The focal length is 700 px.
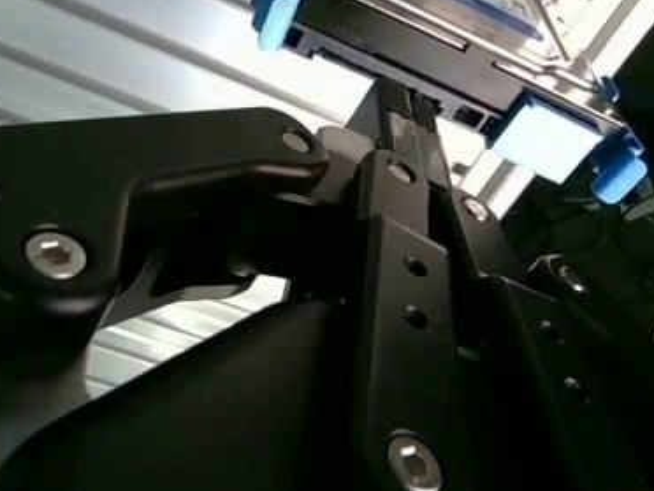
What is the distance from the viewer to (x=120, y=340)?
0.496m

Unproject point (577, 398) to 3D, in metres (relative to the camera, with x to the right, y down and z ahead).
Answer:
(0.031, 0.019, 0.086)

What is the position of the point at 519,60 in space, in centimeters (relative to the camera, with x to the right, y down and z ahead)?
(5.3, -5.1, 18.8)

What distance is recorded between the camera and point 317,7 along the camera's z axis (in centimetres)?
17.2

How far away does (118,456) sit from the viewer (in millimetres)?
63

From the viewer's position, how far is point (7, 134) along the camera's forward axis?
0.084m

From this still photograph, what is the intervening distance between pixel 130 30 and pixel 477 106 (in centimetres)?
21.7

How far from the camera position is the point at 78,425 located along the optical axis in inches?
2.53

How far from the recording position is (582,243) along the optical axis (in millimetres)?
1480

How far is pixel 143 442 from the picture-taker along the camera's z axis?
0.065m

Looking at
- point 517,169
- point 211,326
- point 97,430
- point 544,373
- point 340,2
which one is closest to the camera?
point 97,430

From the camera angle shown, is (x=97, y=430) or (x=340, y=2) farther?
(x=340, y=2)

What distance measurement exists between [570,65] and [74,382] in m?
0.177

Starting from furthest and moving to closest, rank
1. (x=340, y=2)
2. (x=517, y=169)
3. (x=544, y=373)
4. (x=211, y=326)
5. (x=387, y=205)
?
(x=211, y=326) → (x=517, y=169) → (x=340, y=2) → (x=387, y=205) → (x=544, y=373)

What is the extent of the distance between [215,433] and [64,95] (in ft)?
1.115

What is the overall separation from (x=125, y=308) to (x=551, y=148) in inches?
5.51

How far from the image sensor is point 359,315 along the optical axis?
0.278 feet

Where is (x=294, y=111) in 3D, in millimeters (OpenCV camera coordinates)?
(-17, -72, 372)

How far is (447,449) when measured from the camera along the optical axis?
0.231 feet

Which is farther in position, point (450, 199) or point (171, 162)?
point (450, 199)

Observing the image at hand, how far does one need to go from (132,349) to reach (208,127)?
1.390ft

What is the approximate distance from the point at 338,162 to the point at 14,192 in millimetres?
62

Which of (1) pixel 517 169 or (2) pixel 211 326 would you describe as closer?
(1) pixel 517 169
